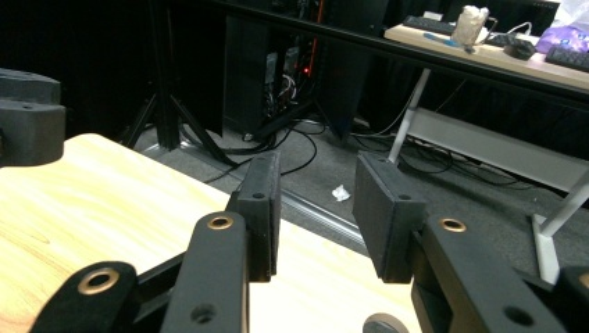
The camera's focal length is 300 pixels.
[request] Could you tell me how far apart point (259, 128) and point (570, 168) really are?
[reply] 1.39 m
[request] Could you tell me how far apart point (146, 64) and point (529, 103) really are?
[reply] 1.82 m
[request] Could you tell me how far apart point (60, 183) and point (92, 36) really are?
[reply] 0.97 m
[request] Give me the range from the camera to point (259, 128).
[reply] 1.62 m
